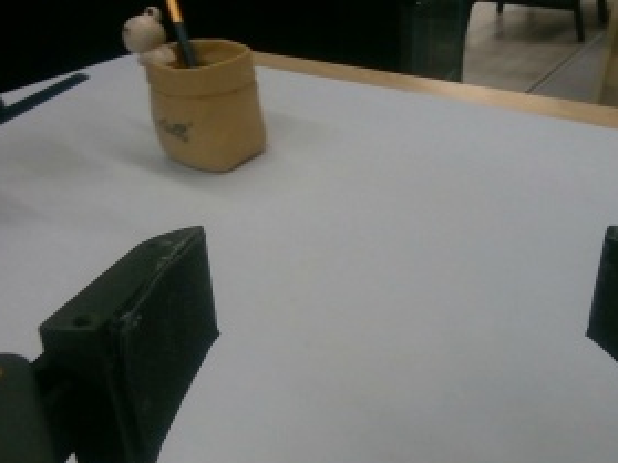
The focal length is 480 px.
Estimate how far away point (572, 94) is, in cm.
229.7
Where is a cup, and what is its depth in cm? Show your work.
Location: (204, 96)
Opposite edges: (154, 115), (258, 97)
Size in the image = √((258 - 154)² + (115 - 97)²) = 106 px
Physical size ≈ 7.7 cm
Depth = focal length · physical size / size in the image = 480 · 7.7 / 106 = 34.9 cm
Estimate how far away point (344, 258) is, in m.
0.273
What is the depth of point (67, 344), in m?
0.066
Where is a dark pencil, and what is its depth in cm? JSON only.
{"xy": [182, 40], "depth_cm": 35.2}
